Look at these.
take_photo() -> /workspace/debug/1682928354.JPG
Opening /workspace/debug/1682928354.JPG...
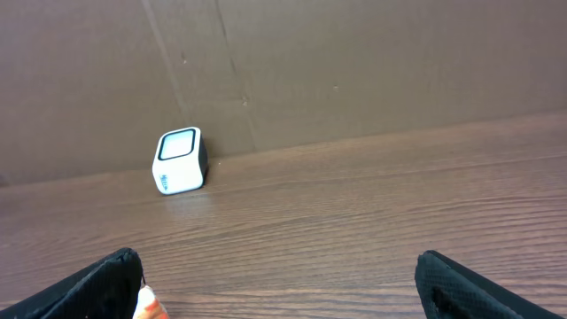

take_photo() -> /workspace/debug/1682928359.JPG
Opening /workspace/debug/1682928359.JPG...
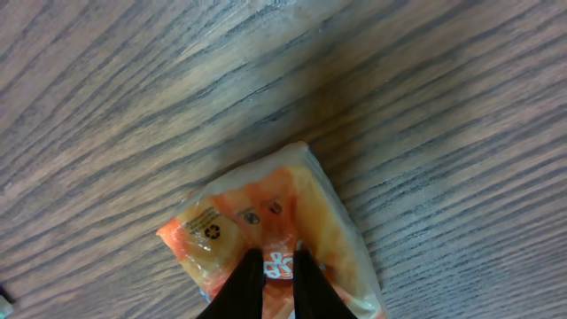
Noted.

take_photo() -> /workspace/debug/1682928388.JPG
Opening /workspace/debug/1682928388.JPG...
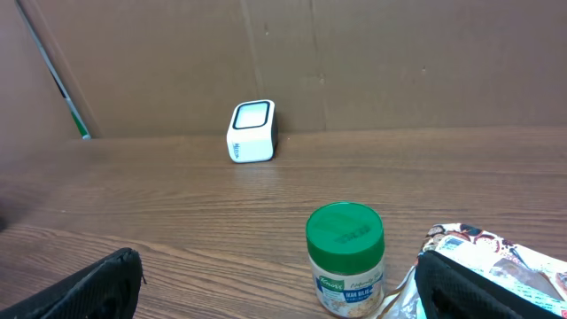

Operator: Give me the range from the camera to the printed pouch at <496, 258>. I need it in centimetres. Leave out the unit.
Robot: 24.7
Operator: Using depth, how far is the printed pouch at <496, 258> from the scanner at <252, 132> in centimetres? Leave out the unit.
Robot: 40.6
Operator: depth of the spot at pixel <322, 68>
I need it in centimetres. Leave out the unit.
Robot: 57.8
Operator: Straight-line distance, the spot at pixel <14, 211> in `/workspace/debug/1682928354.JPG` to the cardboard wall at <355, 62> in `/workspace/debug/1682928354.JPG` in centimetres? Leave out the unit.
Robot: 79.7
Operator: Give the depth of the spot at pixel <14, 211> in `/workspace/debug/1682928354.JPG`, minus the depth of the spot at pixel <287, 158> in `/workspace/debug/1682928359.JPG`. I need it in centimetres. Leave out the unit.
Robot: 54.3
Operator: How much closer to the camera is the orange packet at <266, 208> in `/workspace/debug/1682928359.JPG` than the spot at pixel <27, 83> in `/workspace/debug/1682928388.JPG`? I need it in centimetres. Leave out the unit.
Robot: 81.8
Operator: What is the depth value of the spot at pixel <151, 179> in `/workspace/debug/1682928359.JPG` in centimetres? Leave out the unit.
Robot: 10.6
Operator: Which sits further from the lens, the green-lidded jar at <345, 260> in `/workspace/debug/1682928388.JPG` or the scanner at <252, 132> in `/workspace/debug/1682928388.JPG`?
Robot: scanner
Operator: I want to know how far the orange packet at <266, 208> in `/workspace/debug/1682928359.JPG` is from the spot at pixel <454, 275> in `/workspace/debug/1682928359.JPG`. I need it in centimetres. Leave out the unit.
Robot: 7.6
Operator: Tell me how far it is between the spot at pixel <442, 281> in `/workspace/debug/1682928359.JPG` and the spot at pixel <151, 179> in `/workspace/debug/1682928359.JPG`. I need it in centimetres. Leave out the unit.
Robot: 11.6
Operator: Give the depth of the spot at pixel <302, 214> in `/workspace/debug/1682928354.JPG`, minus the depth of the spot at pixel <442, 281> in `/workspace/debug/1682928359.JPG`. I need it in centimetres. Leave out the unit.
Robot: 31.1
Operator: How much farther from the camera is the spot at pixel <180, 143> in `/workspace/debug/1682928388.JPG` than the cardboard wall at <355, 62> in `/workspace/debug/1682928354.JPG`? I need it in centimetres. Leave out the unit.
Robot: 18.2
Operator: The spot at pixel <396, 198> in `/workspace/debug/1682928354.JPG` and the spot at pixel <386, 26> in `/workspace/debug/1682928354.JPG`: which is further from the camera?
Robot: spot at pixel <386, 26> in `/workspace/debug/1682928354.JPG`
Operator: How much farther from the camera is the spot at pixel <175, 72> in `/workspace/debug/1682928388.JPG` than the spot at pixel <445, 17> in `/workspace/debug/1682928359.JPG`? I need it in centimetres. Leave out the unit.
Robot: 63.5
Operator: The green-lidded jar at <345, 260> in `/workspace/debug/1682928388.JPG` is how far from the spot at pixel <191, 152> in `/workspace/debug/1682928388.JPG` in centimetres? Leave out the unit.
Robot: 53.3
